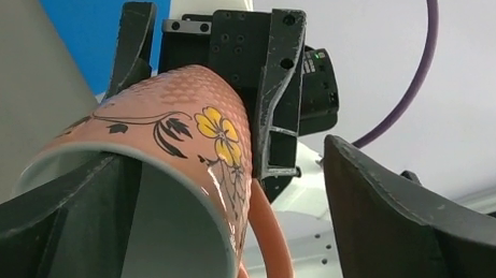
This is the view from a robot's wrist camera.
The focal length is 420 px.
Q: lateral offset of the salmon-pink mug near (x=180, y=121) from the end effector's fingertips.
Approximately 1.7 centimeters left.
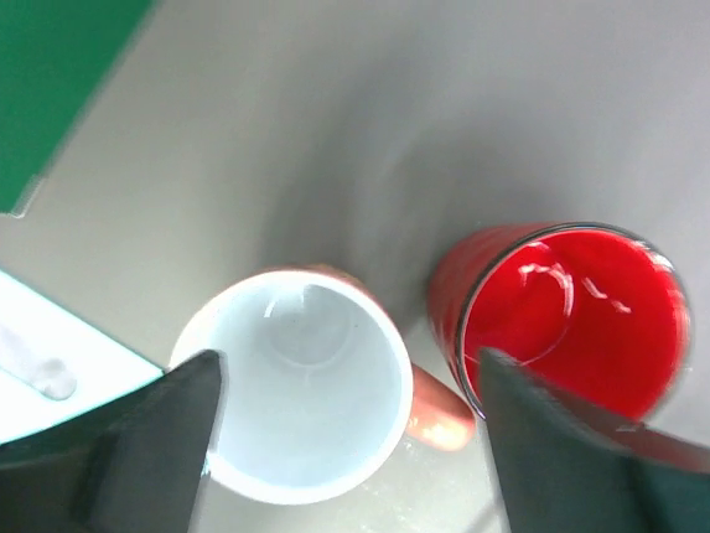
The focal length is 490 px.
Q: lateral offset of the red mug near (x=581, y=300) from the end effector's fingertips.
Approximately 11.7 centimeters right.
